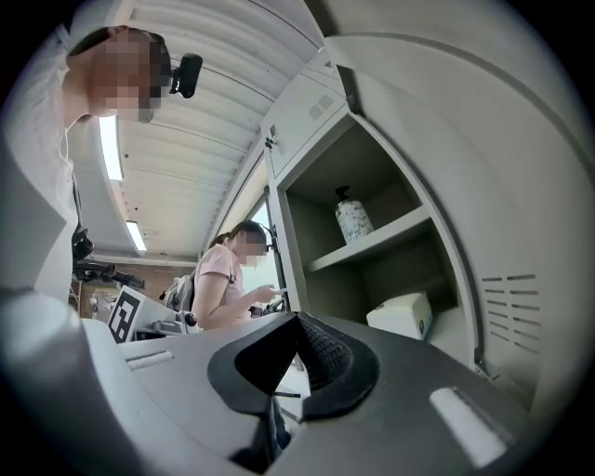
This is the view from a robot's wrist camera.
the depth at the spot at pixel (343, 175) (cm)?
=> 39.6 centimetres
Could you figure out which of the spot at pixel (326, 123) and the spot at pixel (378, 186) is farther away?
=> the spot at pixel (378, 186)
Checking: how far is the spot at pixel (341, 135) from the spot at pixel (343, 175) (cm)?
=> 13.9 centimetres
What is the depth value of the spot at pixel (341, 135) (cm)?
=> 26.9 centimetres
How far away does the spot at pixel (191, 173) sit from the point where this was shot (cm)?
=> 155.0 centimetres
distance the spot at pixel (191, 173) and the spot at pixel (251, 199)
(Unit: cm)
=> 93.2 centimetres
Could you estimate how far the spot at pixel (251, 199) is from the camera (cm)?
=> 201.8 centimetres
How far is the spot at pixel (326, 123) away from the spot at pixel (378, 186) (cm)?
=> 34.5 centimetres
